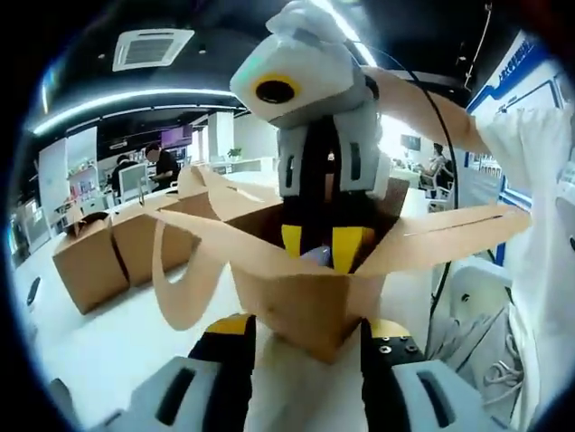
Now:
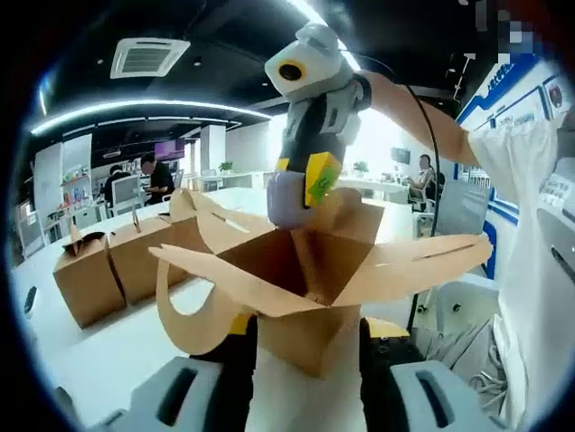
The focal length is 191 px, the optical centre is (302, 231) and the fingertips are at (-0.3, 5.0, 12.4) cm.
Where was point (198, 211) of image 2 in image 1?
[208, 187]
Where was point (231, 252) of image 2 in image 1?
[241, 219]
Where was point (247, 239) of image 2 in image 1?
[259, 208]
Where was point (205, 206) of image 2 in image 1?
[215, 181]
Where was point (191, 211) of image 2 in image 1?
[200, 187]
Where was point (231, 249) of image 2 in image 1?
[241, 217]
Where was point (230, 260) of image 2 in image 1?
[239, 227]
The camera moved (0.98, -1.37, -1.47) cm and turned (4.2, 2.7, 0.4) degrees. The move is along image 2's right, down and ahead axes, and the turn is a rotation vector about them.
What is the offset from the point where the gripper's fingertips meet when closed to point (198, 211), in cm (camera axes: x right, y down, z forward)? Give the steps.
Same point in image 1: (208, 187)
Lens distortion: too large to triangulate
Depth by eye ≈ 25.7 cm
Right of the camera ≈ -15.8 cm
Down from the camera ≈ -3.0 cm
Offset = (right, down, depth) - fingertips = (-15.8, -3.0, 25.7) - (-0.3, 5.0, 12.4) = (-15.5, -8.0, 13.3) cm
Between the fingers? no
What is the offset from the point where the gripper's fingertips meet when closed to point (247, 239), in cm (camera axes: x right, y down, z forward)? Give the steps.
Same point in image 1: (259, 208)
Lens distortion: small
With the camera's turn undone = (259, 208) rotated by (-4.2, -2.7, -0.4) degrees = (250, 222)
Disparity in y = 222 - 239 = -17 px
Pixels from centre = 222 - 231 = -9 px
Depth = (focal length * move down - pixels from centre * move ahead) / disparity = (191 * (-1.37) - (-9) * (-1.47)) / (-17) = (-261.67 - 13.23) / (-17) = -274.9 / (-17) = 16.2 cm
Right of the camera ≈ -4.9 cm
Down from the camera ≈ 0.7 cm
Offset = (right, down, depth) - fingertips = (-4.9, 0.7, 16.2) - (-0.3, 5.0, 12.4) = (-4.6, -4.3, 3.8) cm
Between the fingers? no
